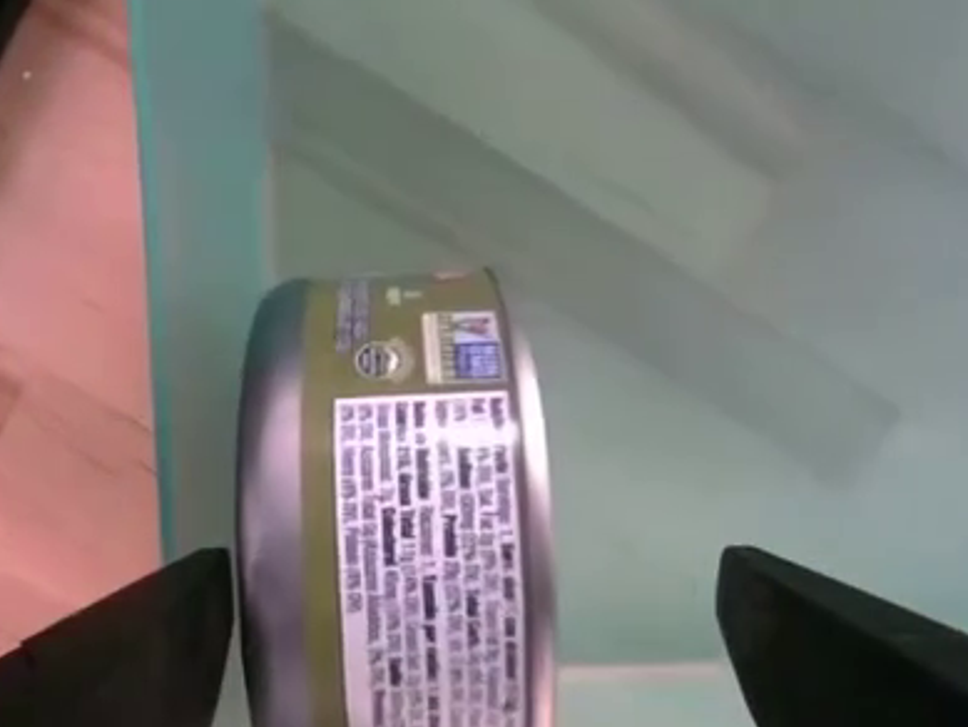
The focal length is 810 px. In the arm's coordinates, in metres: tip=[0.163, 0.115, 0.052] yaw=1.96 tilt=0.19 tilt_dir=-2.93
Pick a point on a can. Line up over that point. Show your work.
Can: at (399, 551)
Where the gripper would land: (482, 576)
Gap right in the image ≈ -0.012 m
Gap up in the image ≈ 0.008 m
Image right, in the arm's axes = (cos(yaw), sin(yaw)) = (cos(1.96), sin(1.96)) = (-0.379, 0.925)
Image up, in the arm's axes = (-sin(yaw), cos(yaw)) = (-0.925, -0.379)
Move = gap right × image right + gap up × image up = -0.012 × (-0.379, 0.925) + 0.008 × (-0.925, -0.379) = (-0.003, -0.014) m
Target = tip + move = (0.163, 0.115) + (-0.003, -0.014) = (0.160, 0.101) m
Length of the move = √((-0.003)² + (-0.014)²) = 0.014 m
Already lined up (within 0.02 m)? 0.014 < 0.02, so yes
